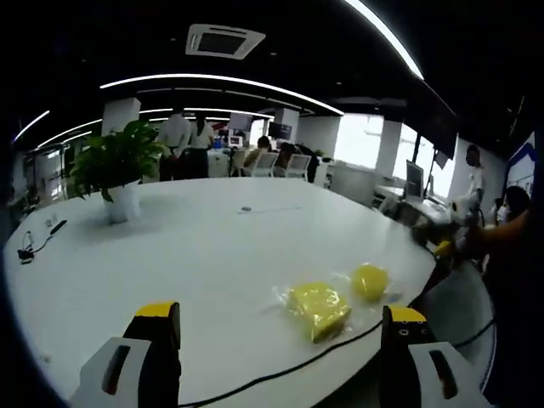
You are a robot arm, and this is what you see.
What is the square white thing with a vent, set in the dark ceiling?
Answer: An air conditioning unit
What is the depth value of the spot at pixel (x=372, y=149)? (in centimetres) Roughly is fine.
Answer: 445 cm.
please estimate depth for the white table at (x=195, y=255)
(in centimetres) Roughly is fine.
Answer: 37 cm.
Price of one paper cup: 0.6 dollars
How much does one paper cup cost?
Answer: One paper cup costs 0.6 dollars.
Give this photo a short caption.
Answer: Robot gripper over an office table
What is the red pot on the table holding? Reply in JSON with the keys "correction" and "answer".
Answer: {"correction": "The pot is white, not red.", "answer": "a leafy green plant"}
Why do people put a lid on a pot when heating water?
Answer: A lid keeps the heat in, so the water boils sooner.
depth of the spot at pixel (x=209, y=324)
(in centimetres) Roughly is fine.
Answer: 22 cm.
